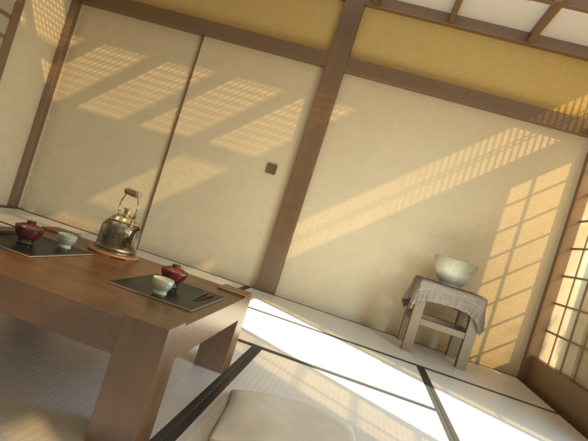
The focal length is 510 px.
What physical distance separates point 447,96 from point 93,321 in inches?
162

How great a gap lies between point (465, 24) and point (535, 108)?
0.99 metres

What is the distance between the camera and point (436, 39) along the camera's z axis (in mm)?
4785

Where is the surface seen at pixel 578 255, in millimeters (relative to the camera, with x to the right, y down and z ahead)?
(2400, 298, 4296)

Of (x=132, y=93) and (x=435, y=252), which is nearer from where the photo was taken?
(x=435, y=252)

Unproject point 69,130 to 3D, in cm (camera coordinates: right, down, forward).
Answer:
(-233, -93, 528)

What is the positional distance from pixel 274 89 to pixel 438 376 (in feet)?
9.92

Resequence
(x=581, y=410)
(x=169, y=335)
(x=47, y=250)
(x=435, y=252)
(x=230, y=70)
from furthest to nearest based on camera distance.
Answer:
(x=230, y=70) → (x=435, y=252) → (x=581, y=410) → (x=47, y=250) → (x=169, y=335)

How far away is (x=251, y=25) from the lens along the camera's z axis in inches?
198

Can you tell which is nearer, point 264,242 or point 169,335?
point 169,335

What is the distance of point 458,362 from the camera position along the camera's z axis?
13.1 ft

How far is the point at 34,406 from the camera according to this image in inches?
56.2

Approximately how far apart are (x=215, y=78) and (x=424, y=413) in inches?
148

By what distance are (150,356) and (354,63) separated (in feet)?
13.3

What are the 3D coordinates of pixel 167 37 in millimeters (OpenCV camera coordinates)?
(-1282, -1866, 5179)

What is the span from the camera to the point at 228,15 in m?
5.07

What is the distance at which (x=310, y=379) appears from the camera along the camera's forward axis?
8.18 ft

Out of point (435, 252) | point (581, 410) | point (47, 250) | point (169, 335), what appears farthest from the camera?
point (435, 252)

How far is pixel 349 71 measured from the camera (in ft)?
15.8

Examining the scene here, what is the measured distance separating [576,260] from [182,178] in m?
3.65

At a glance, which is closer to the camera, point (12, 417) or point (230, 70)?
point (12, 417)

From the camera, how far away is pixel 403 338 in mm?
4093

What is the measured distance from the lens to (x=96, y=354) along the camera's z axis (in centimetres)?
195
